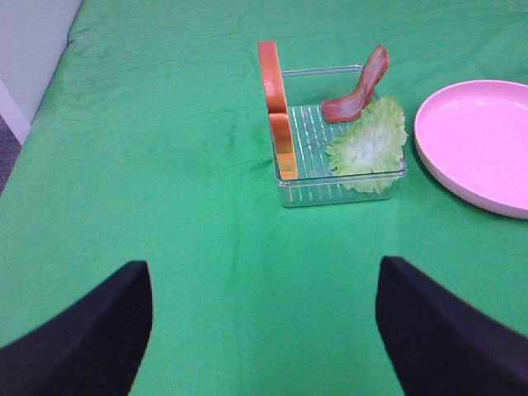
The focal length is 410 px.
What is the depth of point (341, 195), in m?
0.43
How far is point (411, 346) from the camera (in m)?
0.10
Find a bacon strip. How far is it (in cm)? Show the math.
Location: (343, 109)
Edges: (328, 122), (389, 58)
Span in pixels = √((389 - 328)² + (122 - 58)²) = 88 px
Physical span ≈ 10.7 cm
Depth = focal length · physical span / span in pixels = 410 · 10.7 / 88 = 49.9 cm
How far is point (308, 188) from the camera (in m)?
0.42
